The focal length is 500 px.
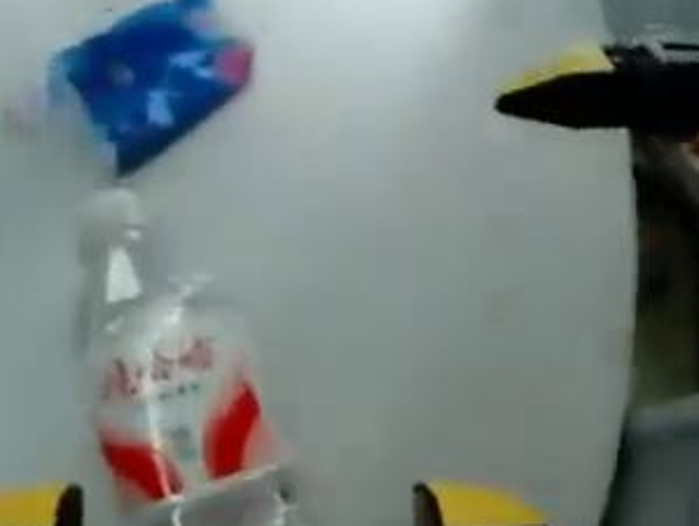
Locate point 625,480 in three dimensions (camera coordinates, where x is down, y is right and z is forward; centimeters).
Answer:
(11.3, 15.8, 22.3)

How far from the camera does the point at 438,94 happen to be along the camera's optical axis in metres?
0.365

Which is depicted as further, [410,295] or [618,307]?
[618,307]

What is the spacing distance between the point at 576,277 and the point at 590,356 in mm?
56

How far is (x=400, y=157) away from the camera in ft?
0.981

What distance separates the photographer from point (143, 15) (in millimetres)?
249

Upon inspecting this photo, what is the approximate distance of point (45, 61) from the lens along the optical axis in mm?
256

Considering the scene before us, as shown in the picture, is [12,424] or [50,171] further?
[50,171]

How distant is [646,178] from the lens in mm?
1535

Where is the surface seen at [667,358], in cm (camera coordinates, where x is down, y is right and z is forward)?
(30.6, 112.5, 144.5)

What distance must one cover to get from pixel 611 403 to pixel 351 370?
6.30 inches

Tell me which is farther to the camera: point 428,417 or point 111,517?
point 428,417

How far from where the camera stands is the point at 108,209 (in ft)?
0.534

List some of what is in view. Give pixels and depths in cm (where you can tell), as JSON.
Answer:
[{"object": "clear plastic water bottle", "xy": [183, 468]}, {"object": "blue tissue pack", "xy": [148, 78], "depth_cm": 24.5}]

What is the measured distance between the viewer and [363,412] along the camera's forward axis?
0.639 feet

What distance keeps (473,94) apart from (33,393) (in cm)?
37.1

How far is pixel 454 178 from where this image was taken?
12.04 inches

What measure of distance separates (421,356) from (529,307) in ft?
0.268
